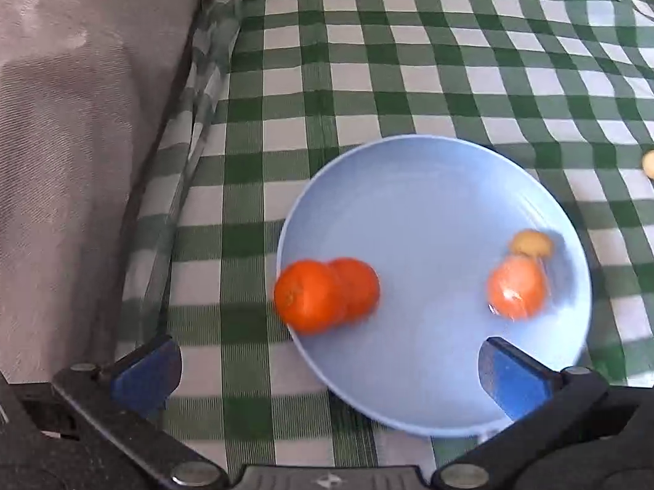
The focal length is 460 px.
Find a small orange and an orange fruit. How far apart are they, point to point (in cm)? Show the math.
Small orange: pixel (515, 287), depth ≈ 25.2 cm
Orange fruit: pixel (310, 301), depth ≈ 22.2 cm
Offset in the image plane ≈ 11.8 cm
Depth offset = 25.2 - 22.2 = 3.0 cm
Straight-line distance = √(offset in the image plane² + depth offset²) = √(11.8² + 3.0²) = 12.2 cm
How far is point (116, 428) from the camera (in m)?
0.069
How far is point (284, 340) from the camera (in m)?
0.265
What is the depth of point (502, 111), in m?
0.368
